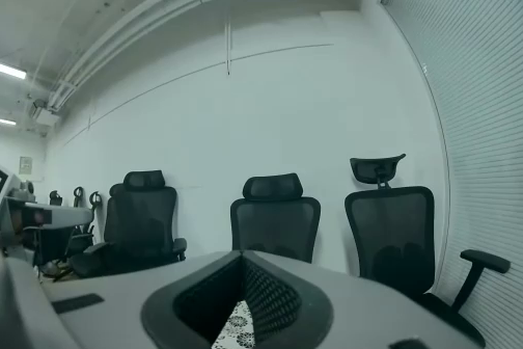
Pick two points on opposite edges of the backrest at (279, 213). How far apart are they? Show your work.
Actual size ~ 50.2 cm
Edges: (232, 206), (318, 220)
Size in the image = sqrt((318 - 232)**2 + (220 - 206)**2) = 87 px
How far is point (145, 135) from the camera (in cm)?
135.7
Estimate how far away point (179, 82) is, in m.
1.289
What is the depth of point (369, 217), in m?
0.631
